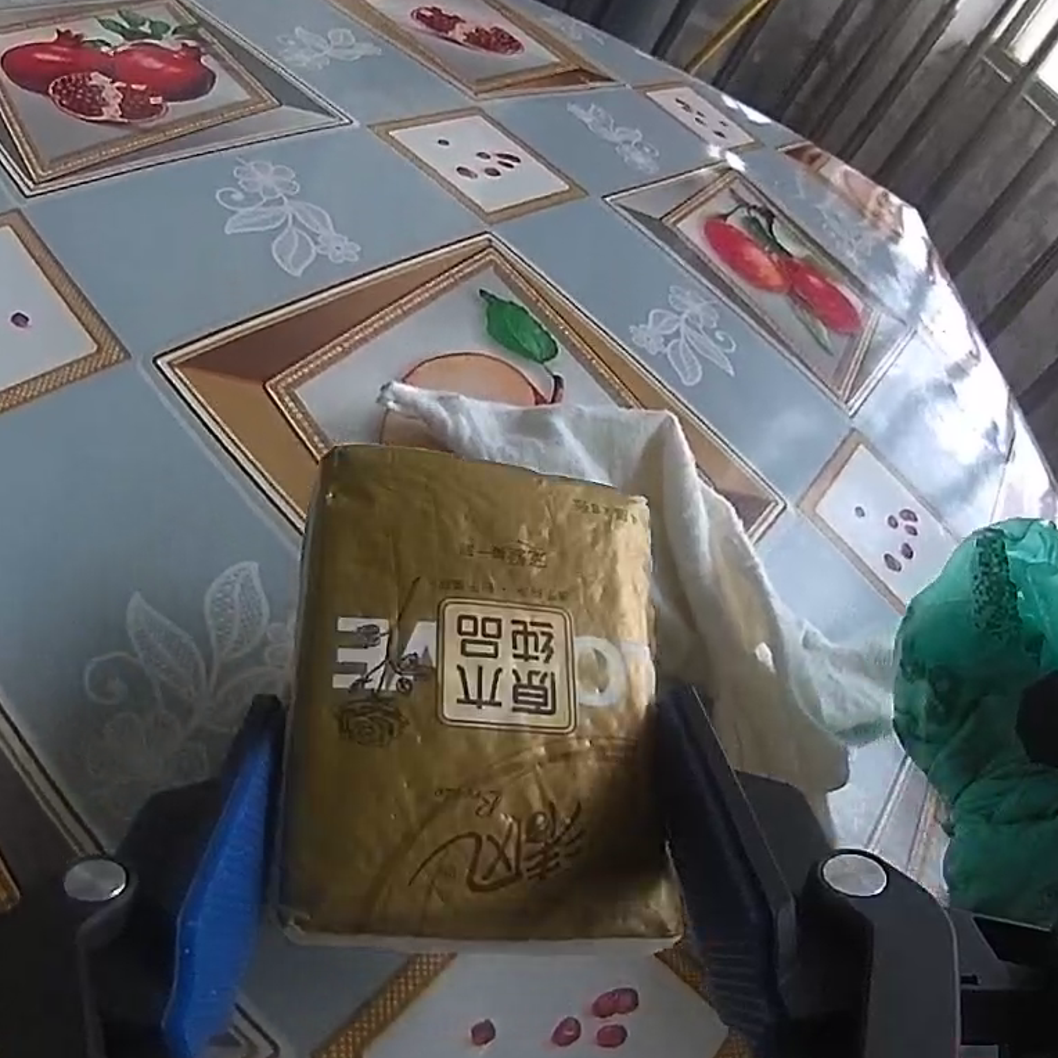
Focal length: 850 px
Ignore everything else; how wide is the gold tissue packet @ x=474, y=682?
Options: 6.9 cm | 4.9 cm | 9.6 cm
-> 4.9 cm
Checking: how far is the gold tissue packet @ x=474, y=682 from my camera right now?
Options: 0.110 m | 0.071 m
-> 0.110 m
